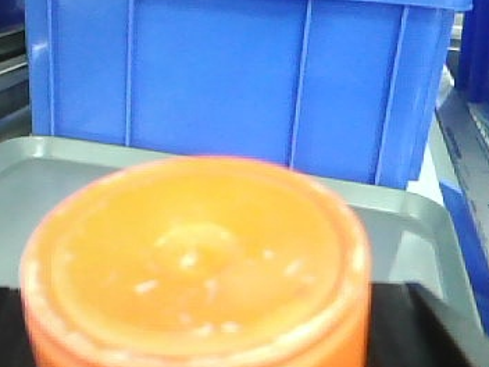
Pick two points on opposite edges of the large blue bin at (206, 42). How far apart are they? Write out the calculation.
Real size ~ 32.3 cm
Edges: (25, 15), (437, 77)
Size in the image = sqrt((437 - 25)**2 + (77 - 15)**2) = 417 px
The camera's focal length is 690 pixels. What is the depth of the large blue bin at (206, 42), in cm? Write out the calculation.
Depth = focal length * real size / size in the image = 690 * 32.3 / 417 = 53.4 cm
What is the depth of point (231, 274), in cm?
8.5
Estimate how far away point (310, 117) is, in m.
0.54
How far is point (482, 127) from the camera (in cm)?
72.5
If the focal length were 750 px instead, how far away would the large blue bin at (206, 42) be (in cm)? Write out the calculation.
Depth = focal length * real size / size in the image = 750 * 32.3 / 417 = 58.1 cm
